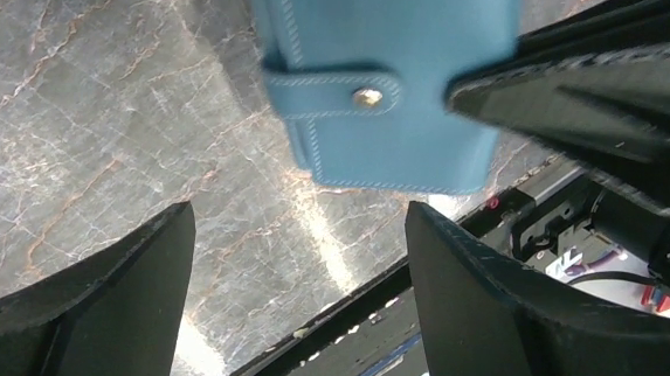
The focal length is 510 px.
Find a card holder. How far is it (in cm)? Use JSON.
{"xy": [386, 7], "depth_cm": 14.9}
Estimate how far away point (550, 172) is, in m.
0.39
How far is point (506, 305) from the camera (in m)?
0.08
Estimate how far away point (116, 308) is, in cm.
8.7
